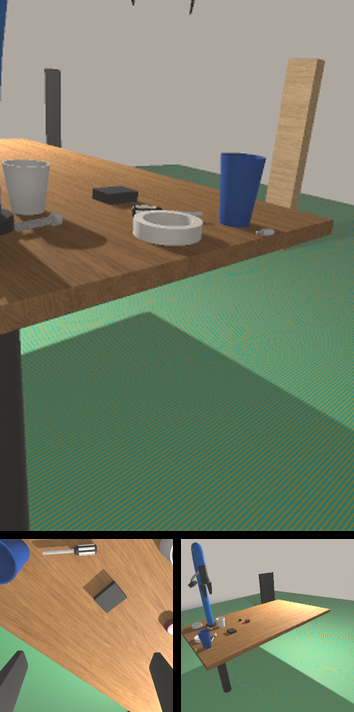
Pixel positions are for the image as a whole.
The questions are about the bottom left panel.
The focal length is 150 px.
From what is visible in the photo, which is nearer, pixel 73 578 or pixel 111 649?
pixel 73 578

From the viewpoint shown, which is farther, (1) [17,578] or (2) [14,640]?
(2) [14,640]

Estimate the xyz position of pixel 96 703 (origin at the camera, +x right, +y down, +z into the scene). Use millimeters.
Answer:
(138, 1077, 2129)

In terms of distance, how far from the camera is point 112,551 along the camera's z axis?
1.151 feet

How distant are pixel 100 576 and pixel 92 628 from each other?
0.16 metres

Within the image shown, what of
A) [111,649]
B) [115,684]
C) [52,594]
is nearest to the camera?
[52,594]

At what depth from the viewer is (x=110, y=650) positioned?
20.56 inches

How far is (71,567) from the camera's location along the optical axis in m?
0.37

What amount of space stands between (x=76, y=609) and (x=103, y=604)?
77mm

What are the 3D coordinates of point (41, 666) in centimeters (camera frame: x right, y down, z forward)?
(-48.4, 44.2, 168.7)

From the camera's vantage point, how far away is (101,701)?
210.9 centimetres

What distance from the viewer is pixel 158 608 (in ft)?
1.43

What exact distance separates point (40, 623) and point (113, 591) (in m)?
0.23

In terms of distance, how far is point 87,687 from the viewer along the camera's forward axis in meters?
1.92

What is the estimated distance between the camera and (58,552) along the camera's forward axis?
13.31 inches

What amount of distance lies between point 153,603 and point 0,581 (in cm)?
37.1

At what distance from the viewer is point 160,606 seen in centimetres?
43.1
